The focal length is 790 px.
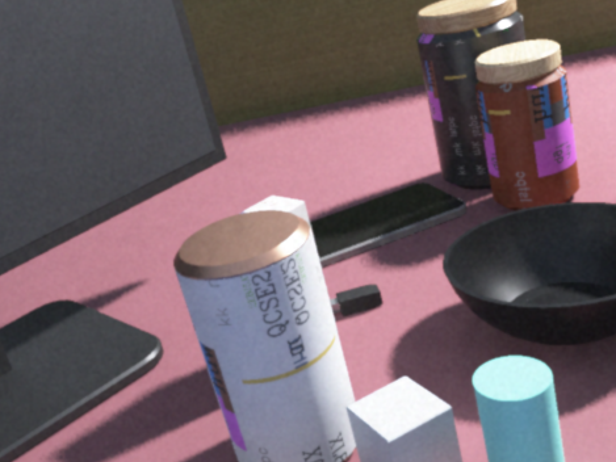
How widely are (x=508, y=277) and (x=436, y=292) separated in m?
0.050

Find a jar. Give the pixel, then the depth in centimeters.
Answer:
(527,125), 57.3 centimeters

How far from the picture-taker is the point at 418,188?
0.678 meters

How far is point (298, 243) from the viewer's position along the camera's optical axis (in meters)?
0.352

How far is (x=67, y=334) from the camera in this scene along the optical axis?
1.878 feet

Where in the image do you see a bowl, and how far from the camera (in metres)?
[566, 269], 0.499 metres

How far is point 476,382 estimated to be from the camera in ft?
1.074

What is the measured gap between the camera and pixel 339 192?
2.418ft

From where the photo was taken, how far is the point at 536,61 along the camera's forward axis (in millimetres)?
559

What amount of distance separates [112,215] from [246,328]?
0.841 feet

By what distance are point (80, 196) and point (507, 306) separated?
30.2 centimetres

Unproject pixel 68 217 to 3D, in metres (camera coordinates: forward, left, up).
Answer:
(0.546, 0.169, 0.010)

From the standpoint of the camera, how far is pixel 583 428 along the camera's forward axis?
1.257 feet

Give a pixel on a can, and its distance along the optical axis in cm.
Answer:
(269, 343), 35.2 cm

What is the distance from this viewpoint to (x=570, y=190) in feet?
1.966

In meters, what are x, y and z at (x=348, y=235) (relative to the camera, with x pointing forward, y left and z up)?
(0.623, -0.031, -0.004)
